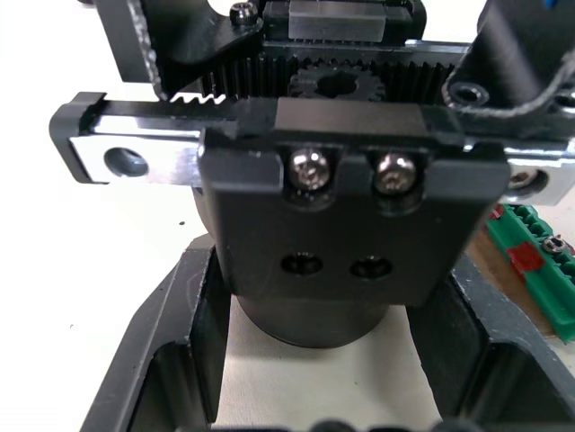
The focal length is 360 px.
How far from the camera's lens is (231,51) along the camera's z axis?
63 mm

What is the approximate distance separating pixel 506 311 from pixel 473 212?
0.075 feet

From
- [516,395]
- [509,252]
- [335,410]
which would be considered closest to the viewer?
[516,395]

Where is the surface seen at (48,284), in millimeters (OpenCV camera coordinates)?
(-70, 21, 103)

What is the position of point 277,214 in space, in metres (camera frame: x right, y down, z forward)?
(-0.001, 0.000, 0.051)

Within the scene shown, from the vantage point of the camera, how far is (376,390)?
8.7cm

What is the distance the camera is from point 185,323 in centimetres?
5.8

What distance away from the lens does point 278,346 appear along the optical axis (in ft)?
0.310

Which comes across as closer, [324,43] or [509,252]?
[324,43]

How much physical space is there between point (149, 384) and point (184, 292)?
1.6 cm

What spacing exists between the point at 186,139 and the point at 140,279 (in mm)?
66

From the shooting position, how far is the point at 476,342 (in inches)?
2.30

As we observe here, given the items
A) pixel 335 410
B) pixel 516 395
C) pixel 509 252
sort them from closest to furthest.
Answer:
1. pixel 516 395
2. pixel 335 410
3. pixel 509 252

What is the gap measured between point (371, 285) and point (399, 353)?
44 mm

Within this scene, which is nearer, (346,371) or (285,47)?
(285,47)

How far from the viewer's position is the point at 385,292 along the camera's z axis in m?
0.061

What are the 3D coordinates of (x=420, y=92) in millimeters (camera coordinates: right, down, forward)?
(27, -24, 70)

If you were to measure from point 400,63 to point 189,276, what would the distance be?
57mm

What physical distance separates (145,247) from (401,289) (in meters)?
0.083

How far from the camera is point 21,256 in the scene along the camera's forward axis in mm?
110

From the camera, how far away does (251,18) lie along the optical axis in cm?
6.6

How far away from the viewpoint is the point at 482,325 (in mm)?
58

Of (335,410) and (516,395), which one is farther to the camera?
(335,410)
